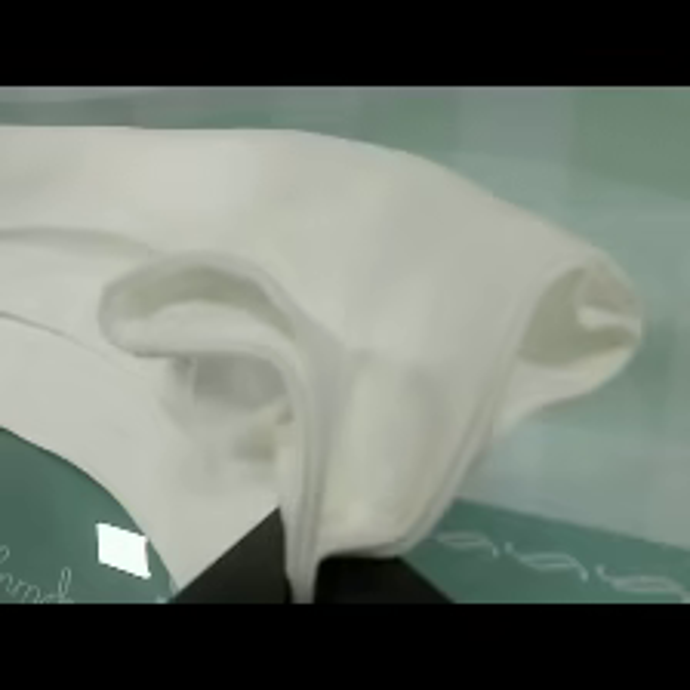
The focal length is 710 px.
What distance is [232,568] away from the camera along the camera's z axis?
0.477 ft

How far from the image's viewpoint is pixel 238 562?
0.147 metres
